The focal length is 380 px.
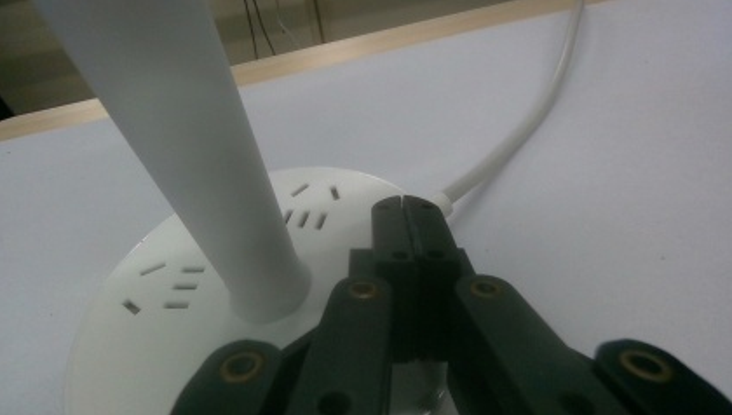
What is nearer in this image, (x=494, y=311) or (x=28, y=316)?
(x=494, y=311)

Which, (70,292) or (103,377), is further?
(70,292)

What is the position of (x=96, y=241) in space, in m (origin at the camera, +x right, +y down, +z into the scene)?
(-0.130, 0.016, 0.181)

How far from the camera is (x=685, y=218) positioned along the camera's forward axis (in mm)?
149

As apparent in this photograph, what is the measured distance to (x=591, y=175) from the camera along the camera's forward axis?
173mm

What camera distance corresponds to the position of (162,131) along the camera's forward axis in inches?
2.58

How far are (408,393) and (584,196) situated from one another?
5.04 inches

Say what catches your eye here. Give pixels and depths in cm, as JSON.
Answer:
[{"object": "stem", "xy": [194, 156], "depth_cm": 7.0}]

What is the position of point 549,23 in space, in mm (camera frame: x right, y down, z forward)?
(145, -145, 295)

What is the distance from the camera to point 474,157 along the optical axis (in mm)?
191

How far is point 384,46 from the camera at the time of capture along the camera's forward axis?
33.8 cm

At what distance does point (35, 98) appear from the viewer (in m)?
1.161

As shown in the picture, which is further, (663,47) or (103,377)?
(663,47)

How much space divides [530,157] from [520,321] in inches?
5.58

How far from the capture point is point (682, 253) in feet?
0.454

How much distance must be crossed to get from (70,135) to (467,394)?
0.306 metres

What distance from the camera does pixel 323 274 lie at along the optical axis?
10.7 centimetres

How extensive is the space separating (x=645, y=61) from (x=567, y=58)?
0.049m
